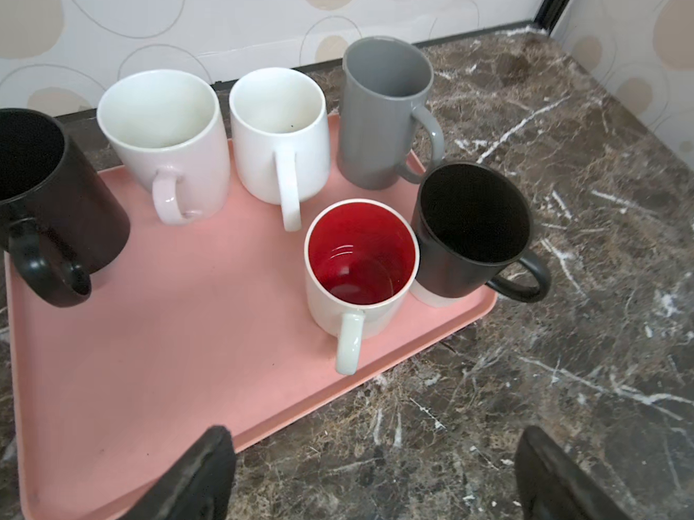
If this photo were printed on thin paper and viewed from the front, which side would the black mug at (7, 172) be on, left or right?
left
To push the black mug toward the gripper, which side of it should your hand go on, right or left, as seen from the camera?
left
